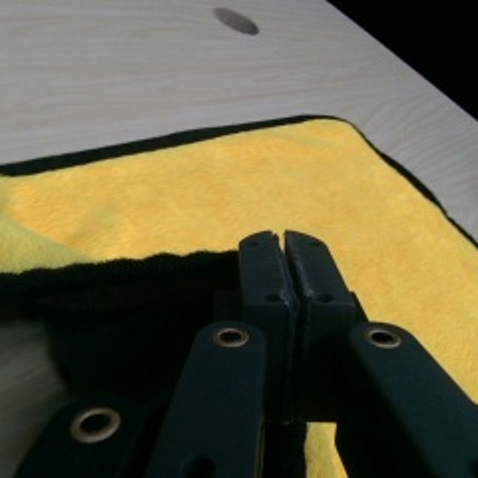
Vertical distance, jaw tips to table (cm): 8
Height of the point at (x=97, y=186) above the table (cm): 0
